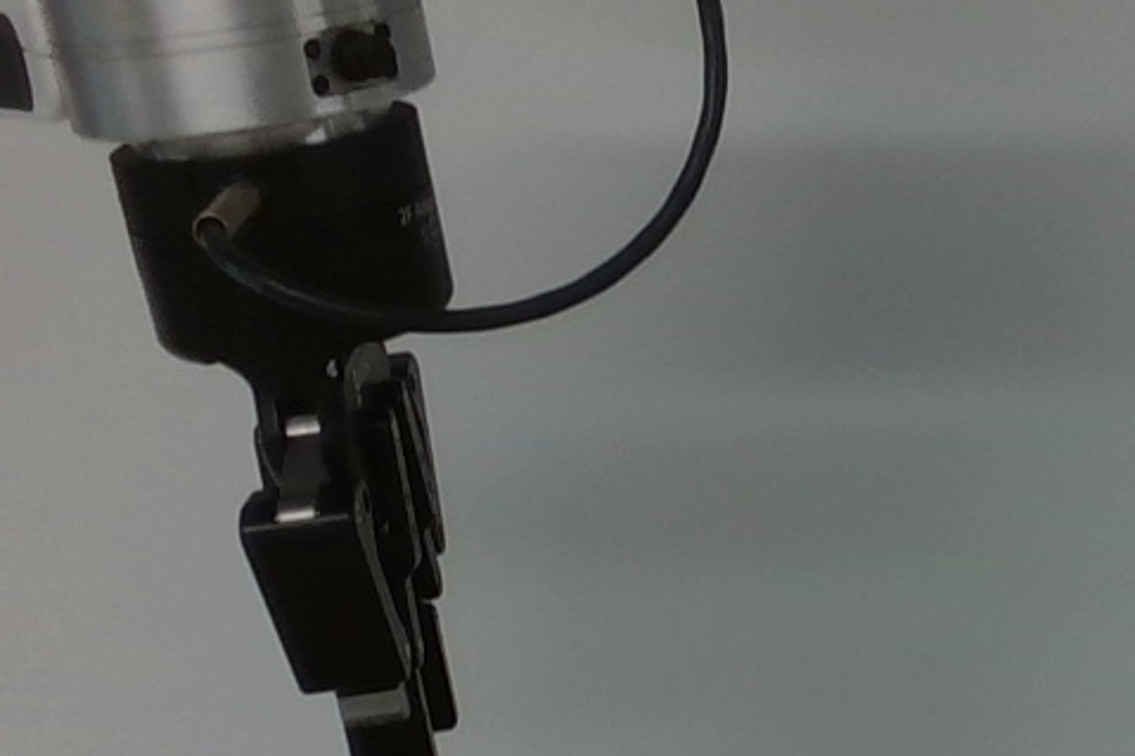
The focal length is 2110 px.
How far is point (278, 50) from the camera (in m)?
0.479
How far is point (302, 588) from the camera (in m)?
0.513
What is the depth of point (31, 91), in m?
0.529
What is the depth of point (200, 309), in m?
0.509
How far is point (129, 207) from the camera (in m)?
0.512
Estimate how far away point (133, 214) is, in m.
0.512
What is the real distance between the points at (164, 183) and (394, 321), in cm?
6.2
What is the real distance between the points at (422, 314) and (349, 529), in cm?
6.1
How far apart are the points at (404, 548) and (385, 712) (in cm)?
4.5
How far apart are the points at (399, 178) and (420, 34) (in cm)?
3.5
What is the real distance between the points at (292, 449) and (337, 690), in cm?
7.5
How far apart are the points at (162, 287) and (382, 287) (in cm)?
5.4
